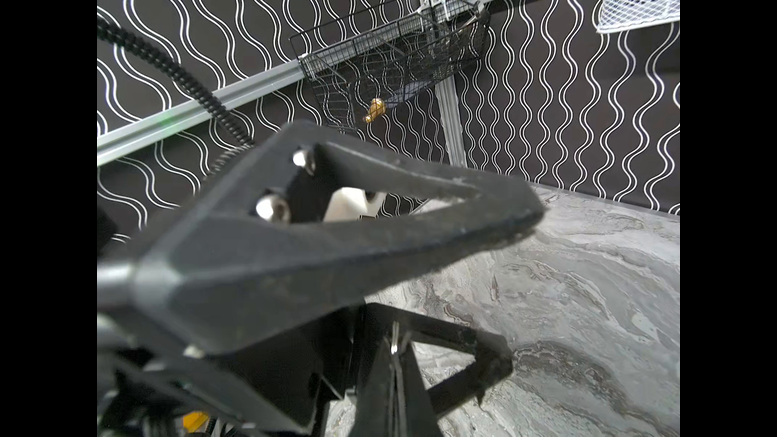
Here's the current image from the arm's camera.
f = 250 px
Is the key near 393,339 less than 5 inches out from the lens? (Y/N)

Y

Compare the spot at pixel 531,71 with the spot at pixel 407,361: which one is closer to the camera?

Comparing the spot at pixel 531,71 and the spot at pixel 407,361, the smaller distance from the camera belongs to the spot at pixel 407,361.

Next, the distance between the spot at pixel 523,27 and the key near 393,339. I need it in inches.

The distance from the spot at pixel 523,27 to the key near 393,339 is 24.6 inches.

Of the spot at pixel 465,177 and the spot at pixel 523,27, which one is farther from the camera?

For the spot at pixel 523,27 versus the spot at pixel 465,177, the deeper object is the spot at pixel 523,27.

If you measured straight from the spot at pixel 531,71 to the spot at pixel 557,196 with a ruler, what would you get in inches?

The estimated distance from the spot at pixel 557,196 to the spot at pixel 531,71 is 10.3 inches.

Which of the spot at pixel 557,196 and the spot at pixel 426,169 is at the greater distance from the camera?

Comparing the spot at pixel 426,169 and the spot at pixel 557,196, the more distant object is the spot at pixel 557,196.

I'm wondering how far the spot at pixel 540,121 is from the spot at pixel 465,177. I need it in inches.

A straight line from the spot at pixel 465,177 to the spot at pixel 540,121 would be 24.0 inches long.

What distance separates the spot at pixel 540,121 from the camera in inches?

The camera is separated from the spot at pixel 540,121 by 21.5 inches.

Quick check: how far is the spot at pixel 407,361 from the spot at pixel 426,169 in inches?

Straight-line distance, the spot at pixel 407,361 to the spot at pixel 426,169: 2.2 inches.

